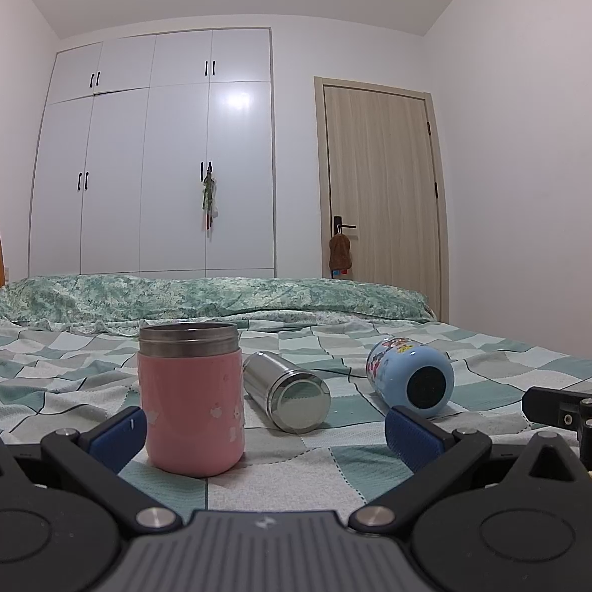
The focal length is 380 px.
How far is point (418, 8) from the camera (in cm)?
195.7
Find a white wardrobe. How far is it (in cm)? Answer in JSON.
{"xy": [139, 114], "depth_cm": 220.5}
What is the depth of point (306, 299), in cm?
115.8
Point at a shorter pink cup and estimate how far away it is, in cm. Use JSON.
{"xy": [189, 365], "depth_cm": 25.2}
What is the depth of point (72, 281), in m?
1.27
